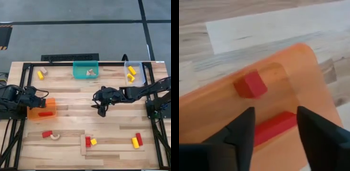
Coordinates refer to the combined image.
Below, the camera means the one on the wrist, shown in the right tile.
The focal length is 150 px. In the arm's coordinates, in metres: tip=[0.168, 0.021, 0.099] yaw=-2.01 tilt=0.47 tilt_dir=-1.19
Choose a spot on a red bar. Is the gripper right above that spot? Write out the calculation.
Red bar: at (271, 128)
Where the gripper would land: (243, 100)
Error right in the image ~ 0.032 m
Error up in the image ~ -0.035 m
Image right, in the arm's axes = (cos(yaw), sin(yaw)) = (cos(-2.01), sin(-2.01)) = (-0.425, -0.905)
Image up, in the arm's axes = (-sin(yaw), cos(yaw)) = (0.905, -0.425)
Move = error right * image right + error up * image up = 0.032 * (-0.425, -0.905) + (-0.035) * (0.905, -0.425) = (-0.045, -0.014) m
New position = tip + move = (0.168, 0.021) + (-0.045, -0.014) = (0.123, 0.007) m
Length of the move = sqrt((-0.045)**2 + (-0.014)**2) = 0.047 m
Lined up (within 0.02 m)? 0.047 >= 0.02, so no
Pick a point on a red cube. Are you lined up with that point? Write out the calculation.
Red cube: at (250, 85)
Where the gripper would land: (243, 100)
Error right in the image ~ 0.000 m
Error up in the image ~ 0.021 m
Image right, in the arm's axes = (cos(yaw), sin(yaw)) = (cos(-2.01), sin(-2.01)) = (-0.425, -0.905)
Image up, in the arm's axes = (-sin(yaw), cos(yaw)) = (0.905, -0.425)
Move = error right * image right + error up * image up = 0.000 * (-0.425, -0.905) + 0.021 * (0.905, -0.425) = (0.019, -0.009) m
New position = tip + move = (0.168, 0.021) + (0.019, -0.009) = (0.187, 0.012) m
Length of the move = sqrt(0.019**2 + (-0.009)**2) = 0.021 m
Lined up (within 0.02 m)? 0.021 >= 0.02, so no
